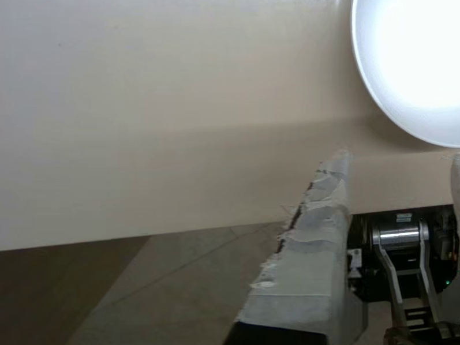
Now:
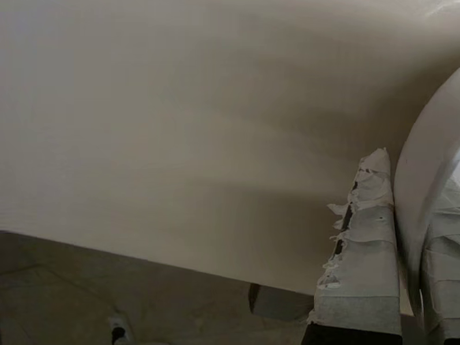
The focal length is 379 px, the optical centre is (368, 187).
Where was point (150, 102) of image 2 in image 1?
[181, 103]
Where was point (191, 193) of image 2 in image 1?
[227, 162]
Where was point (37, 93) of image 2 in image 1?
[108, 123]
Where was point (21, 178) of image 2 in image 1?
[111, 191]
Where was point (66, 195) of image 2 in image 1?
[144, 194]
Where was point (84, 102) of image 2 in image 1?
[139, 119]
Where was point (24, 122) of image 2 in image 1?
[105, 147]
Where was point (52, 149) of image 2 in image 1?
[127, 161]
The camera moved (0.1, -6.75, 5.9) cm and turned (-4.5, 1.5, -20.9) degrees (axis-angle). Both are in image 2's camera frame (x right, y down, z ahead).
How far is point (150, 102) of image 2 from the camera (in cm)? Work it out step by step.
In image 1: (181, 103)
Lens distortion: small
Corrected for the turn = (181, 103) rotated by (4.5, -1.5, 20.9) degrees = (213, 4)
Disparity in y = 4 - 102 = -98 px
Pixels from centre = 4 - 187 = -183 px
Depth = (focal length * move down - pixels from centre * move ahead) / disparity = (379 * (-6.75) - (-183) * 5.9) / (-98) = (-2558.25 - (-1079.7)) / (-98) = -1478.55 / (-98) = 15.1 cm
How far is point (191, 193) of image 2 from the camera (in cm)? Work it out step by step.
In image 1: (227, 162)
Lens distortion: small
Corrected for the turn = (227, 162) rotated by (4.5, -1.5, 20.9) degrees = (238, 80)
Disparity in y = 80 - 193 = -113 px
Pixels from centre = 80 - 187 = -107 px
Depth = (focal length * move down - pixels from centre * move ahead) / disparity = (379 * (-6.75) - (-107) * 5.9) / (-113) = (-2558.25 - (-631.3)) / (-113) = -1926.95 / (-113) = 17.1 cm
